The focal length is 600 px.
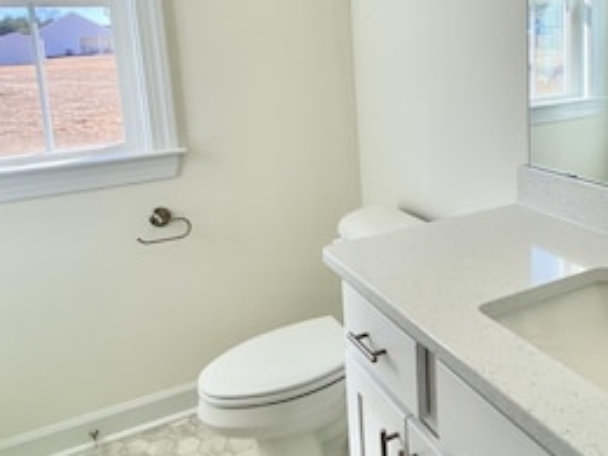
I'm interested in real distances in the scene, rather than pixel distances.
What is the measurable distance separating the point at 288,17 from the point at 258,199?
682 mm

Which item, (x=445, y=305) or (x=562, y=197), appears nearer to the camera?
(x=445, y=305)

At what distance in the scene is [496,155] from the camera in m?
1.53

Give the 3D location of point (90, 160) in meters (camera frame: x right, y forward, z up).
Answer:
(-0.65, 2.09, 0.24)

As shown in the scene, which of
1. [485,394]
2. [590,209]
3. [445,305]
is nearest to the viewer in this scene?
[485,394]

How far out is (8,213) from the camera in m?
2.08

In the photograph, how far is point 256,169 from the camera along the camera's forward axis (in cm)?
228

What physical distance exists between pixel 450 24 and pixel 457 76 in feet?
0.50

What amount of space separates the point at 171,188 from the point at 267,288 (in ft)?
1.73

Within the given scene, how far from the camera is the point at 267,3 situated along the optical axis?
2.11 metres

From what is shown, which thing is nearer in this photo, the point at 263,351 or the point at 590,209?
the point at 590,209

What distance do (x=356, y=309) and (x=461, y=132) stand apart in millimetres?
701

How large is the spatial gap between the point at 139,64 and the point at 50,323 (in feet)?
2.88

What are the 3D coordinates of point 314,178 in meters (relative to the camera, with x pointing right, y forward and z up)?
(0.06, 2.36, 0.20)

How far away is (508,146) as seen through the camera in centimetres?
148

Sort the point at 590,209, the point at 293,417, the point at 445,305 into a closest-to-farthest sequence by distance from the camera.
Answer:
1. the point at 445,305
2. the point at 590,209
3. the point at 293,417

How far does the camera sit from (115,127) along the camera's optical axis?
2.16 meters

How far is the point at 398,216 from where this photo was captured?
77.8 inches

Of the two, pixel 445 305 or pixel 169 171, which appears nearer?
pixel 445 305

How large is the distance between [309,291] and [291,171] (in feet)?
1.60

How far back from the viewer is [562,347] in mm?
998

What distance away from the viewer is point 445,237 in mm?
1288

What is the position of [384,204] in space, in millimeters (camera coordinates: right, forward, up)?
(315, 2229, 96)
